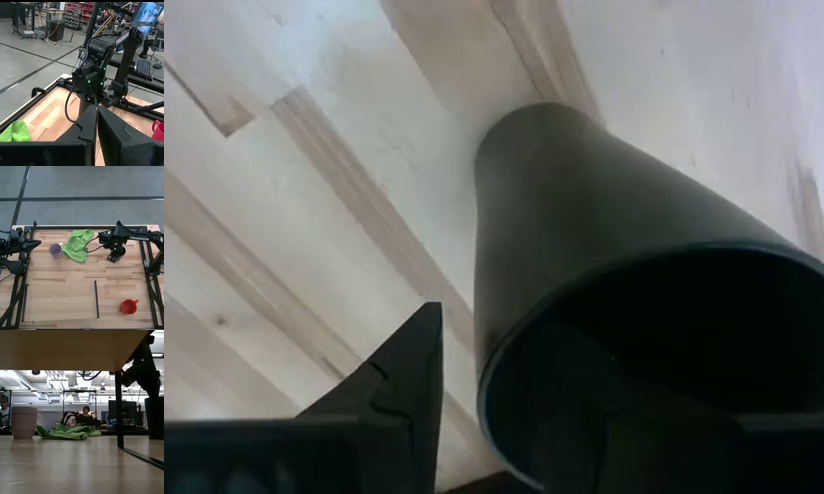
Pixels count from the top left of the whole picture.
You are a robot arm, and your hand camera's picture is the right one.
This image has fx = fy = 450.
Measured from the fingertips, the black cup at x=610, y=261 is 1.5 in away.
